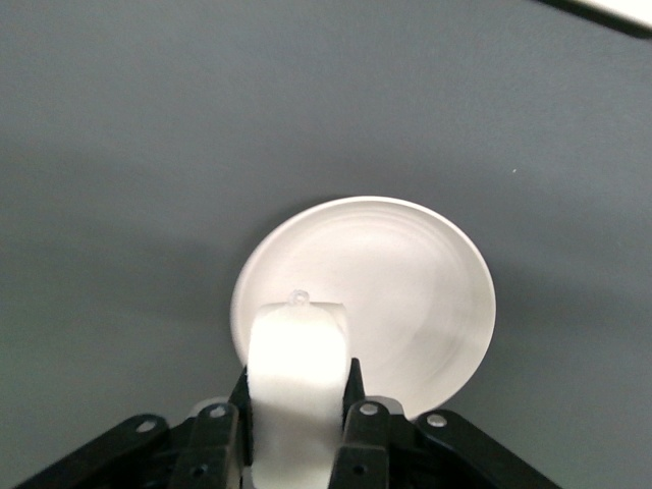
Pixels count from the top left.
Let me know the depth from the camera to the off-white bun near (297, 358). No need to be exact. 5 inches
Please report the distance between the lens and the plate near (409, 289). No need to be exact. 12 inches
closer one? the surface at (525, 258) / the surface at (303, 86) the surface at (303, 86)
